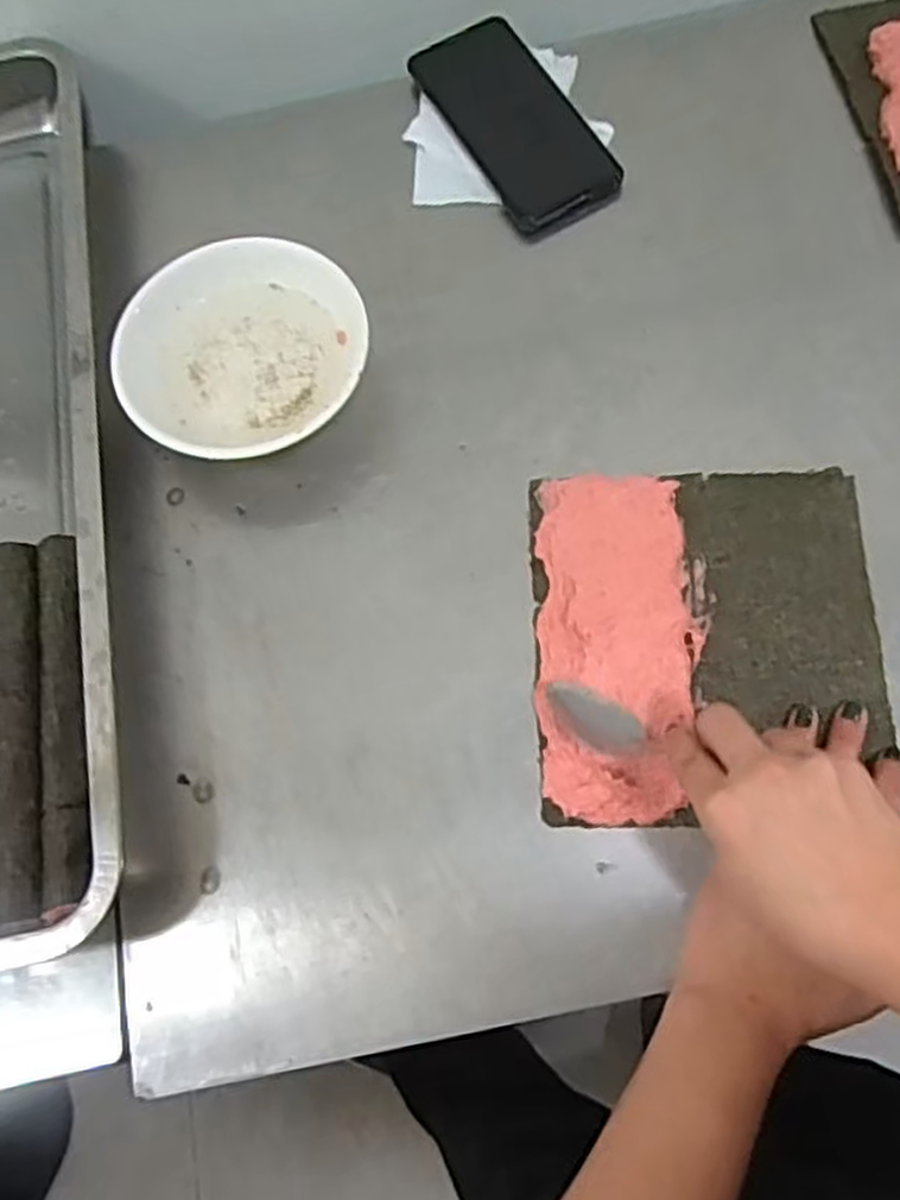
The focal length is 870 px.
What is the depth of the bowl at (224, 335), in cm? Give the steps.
Edges: (109, 353), (369, 351)
Real size across the line of sight ≈ 15.5 cm
Size in the image = √((369 − 109)² + (353 − 351)²) = 260 px
Depth = focal length × real size / size in the image = 870 × 15.5 / 260 = 51.9 cm
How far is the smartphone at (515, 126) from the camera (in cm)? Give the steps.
Edges: (453, 33), (580, 215)
Real size across the line of sight ≈ 14.7 cm
Size in the image = √((580 − 453)² + (215 − 33)²) = 222 px
Depth = focal length × real size / size in the image = 870 × 14.7 / 222 = 57.6 cm
